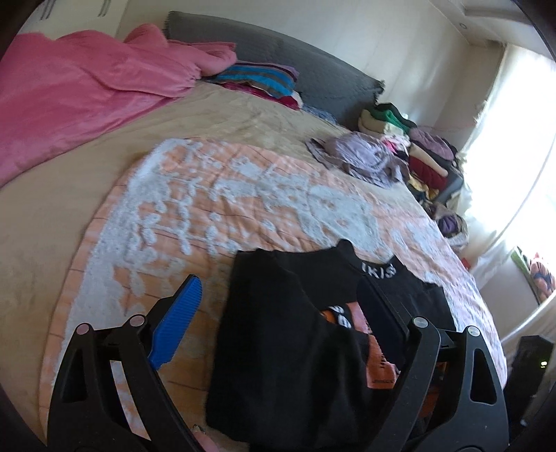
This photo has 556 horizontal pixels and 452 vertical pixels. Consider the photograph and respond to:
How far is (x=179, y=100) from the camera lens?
69.8cm

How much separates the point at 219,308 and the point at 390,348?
6.47 inches

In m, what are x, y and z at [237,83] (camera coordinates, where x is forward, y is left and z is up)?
(1.282, 0.288, 0.978)

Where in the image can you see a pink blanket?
[70, 97]

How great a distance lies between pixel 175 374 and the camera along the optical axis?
0.127 metres

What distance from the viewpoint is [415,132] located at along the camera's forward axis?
1.480 m

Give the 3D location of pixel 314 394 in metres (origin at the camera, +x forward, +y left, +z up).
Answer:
(0.133, -0.031, -0.144)

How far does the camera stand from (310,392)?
134mm

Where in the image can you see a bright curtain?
(514, 139)

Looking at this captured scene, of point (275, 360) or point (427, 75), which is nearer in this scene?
point (275, 360)

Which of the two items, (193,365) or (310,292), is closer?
(193,365)

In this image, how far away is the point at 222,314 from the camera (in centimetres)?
18.6

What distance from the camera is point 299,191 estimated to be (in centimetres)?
43.1

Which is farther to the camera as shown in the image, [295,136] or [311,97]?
[311,97]

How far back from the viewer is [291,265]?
245 millimetres

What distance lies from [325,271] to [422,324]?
0.203 metres

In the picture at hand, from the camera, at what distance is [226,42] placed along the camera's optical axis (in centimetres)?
129.9

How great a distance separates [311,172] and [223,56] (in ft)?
4.307

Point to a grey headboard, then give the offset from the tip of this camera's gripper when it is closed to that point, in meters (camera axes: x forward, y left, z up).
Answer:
[312,62], offset (1.358, -0.311, 1.428)

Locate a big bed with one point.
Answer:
[52,209]

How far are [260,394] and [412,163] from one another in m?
1.897
